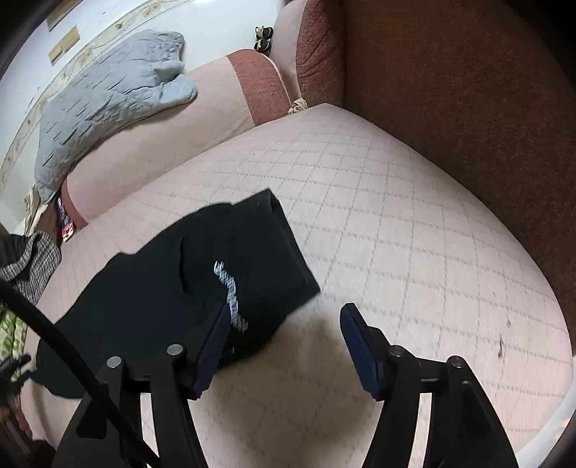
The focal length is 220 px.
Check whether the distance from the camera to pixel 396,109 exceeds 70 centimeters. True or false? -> False.
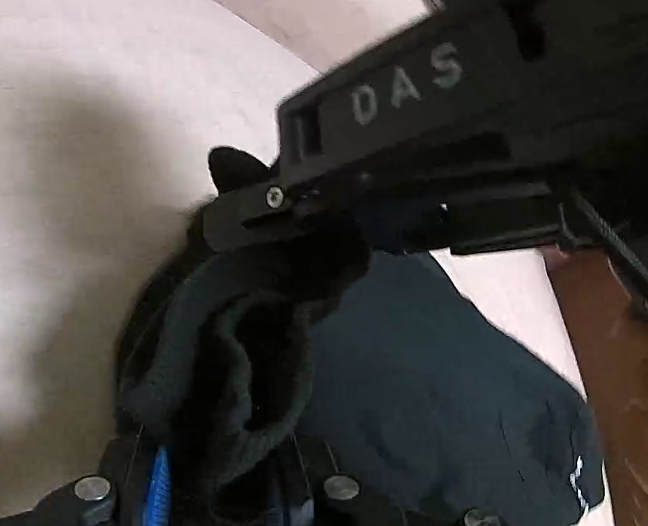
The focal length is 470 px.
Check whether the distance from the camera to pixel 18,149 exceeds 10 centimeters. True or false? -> True.
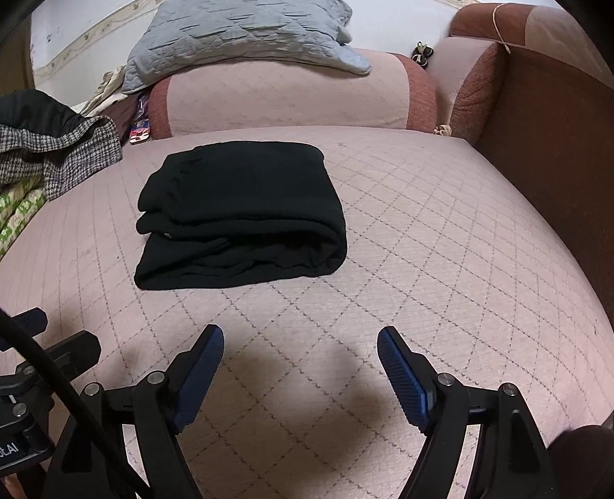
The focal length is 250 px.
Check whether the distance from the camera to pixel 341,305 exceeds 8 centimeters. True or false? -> True.
